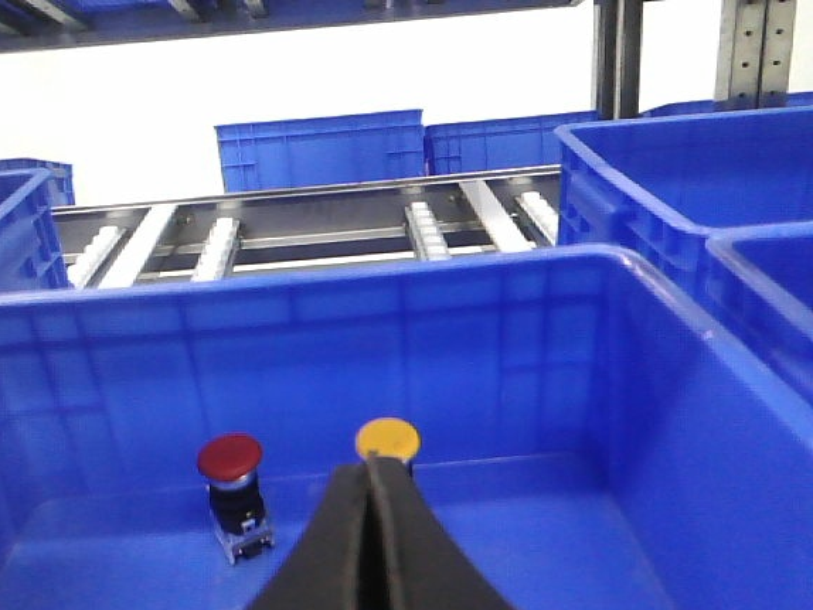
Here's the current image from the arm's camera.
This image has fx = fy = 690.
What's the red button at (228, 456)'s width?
The red button at (228, 456): about 4 centimeters.
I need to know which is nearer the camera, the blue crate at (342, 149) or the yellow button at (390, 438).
The yellow button is closest.
